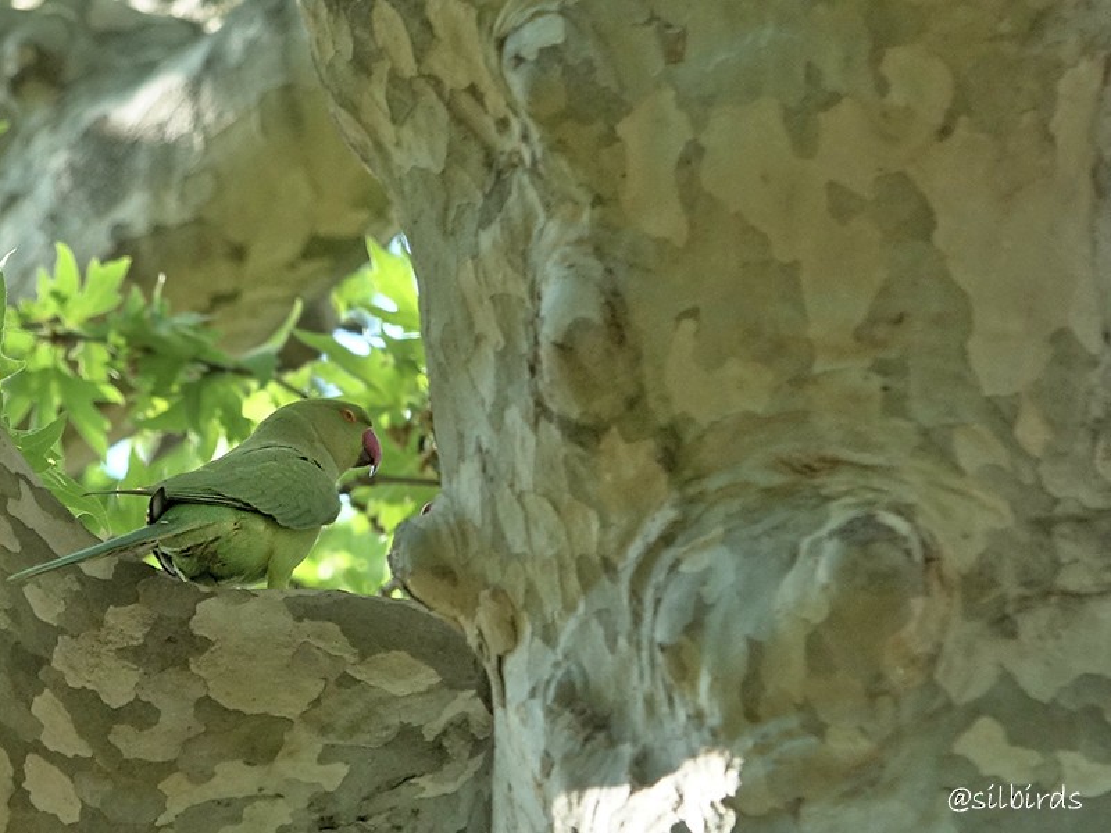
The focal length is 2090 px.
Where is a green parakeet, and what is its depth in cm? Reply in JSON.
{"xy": [250, 500], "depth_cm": 163.0}
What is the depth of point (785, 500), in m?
1.21
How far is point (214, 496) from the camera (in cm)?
159.5
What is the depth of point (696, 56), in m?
1.26
